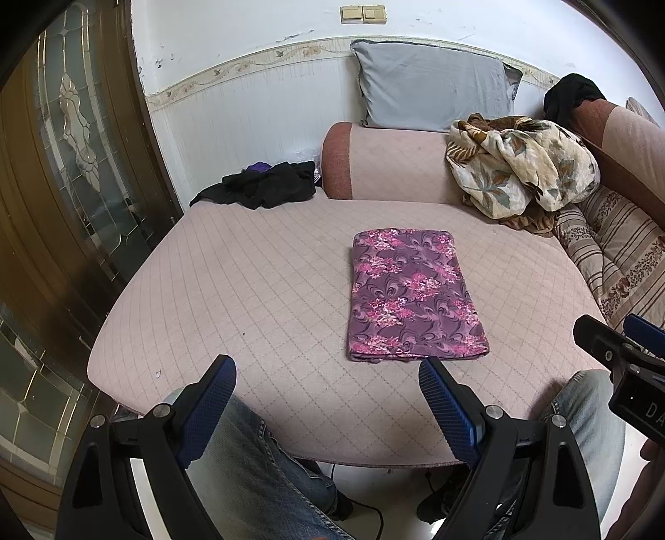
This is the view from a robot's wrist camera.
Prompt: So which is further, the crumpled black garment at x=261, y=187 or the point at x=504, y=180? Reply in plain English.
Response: As for the crumpled black garment at x=261, y=187 and the point at x=504, y=180, the farther away is the crumpled black garment at x=261, y=187.

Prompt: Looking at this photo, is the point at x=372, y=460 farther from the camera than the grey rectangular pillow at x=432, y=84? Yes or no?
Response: no

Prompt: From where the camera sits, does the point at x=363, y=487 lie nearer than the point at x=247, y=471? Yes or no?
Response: no

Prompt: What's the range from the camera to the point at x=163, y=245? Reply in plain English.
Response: The range from the camera to the point at x=163, y=245 is 72.7 cm.

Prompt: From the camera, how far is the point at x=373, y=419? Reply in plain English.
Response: From the viewpoint of this photo, the point at x=373, y=419 is 32.1 cm away.

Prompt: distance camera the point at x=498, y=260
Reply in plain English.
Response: The z-distance from the camera to the point at x=498, y=260 is 52.2 cm.

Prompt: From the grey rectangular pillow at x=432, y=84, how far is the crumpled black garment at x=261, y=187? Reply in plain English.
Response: A straight line from the grey rectangular pillow at x=432, y=84 to the crumpled black garment at x=261, y=187 would be 71.8 cm long.

